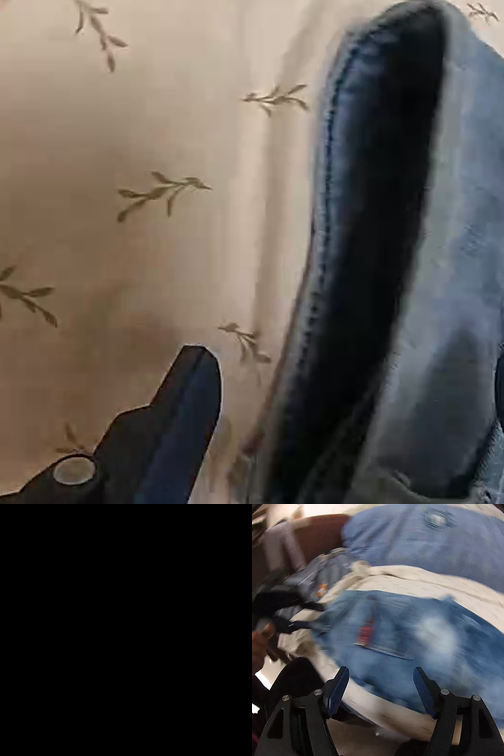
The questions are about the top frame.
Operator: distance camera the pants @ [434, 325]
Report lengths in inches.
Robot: 5.5
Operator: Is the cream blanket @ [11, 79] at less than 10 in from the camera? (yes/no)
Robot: Yes
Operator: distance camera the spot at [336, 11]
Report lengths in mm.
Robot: 196
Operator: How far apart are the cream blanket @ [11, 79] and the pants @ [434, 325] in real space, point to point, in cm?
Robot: 12.3
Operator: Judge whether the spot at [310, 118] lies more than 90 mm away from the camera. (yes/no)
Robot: Yes
